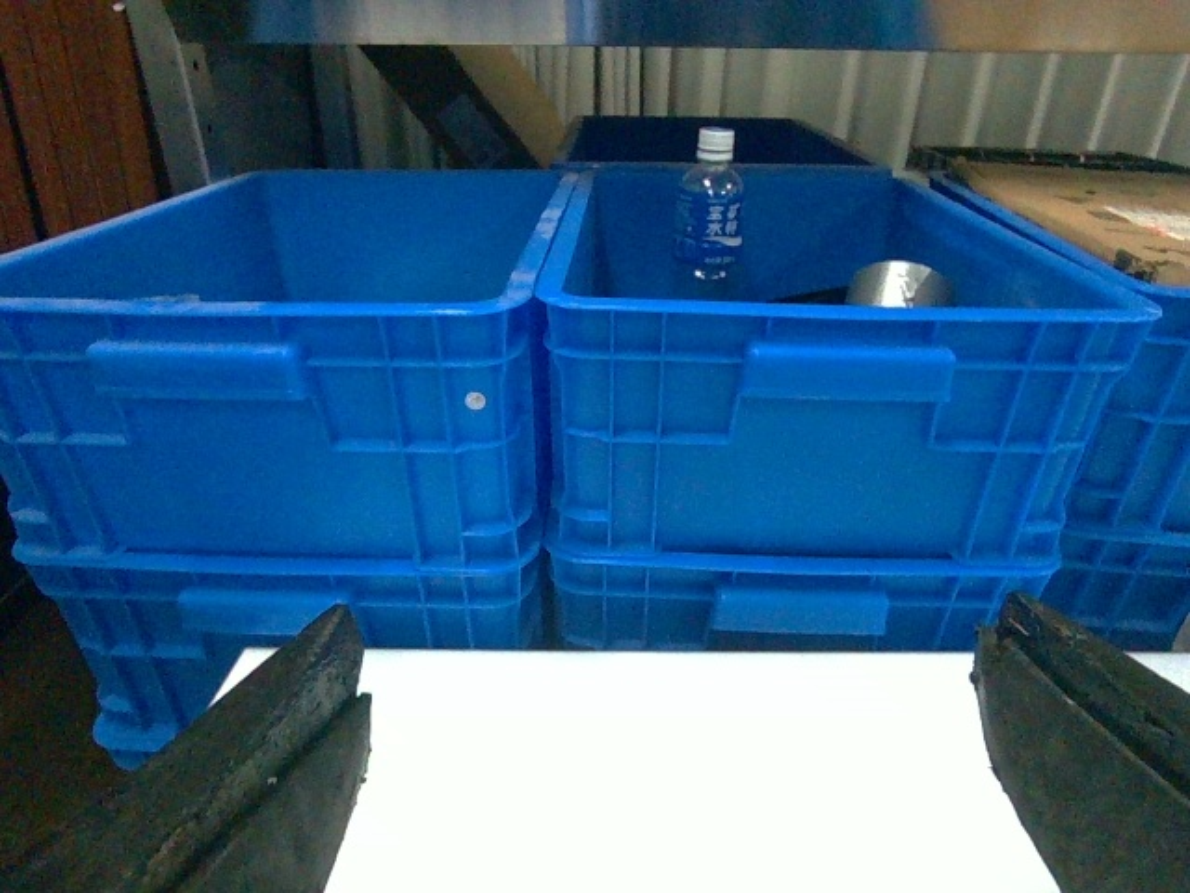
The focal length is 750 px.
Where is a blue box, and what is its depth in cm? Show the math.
Pixel: (737, 423)
Edges: (551, 355), (1125, 369)
Apparent size = √((1125 - 551)² + (369 - 355)²) = 574 px
True size ≈ 29.5 cm
Depth = focal length · true size / apparent size = 750 · 29.5 / 574 = 38.5 cm
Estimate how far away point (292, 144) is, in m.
0.954
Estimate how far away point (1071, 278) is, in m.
0.431
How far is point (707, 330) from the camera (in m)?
0.374
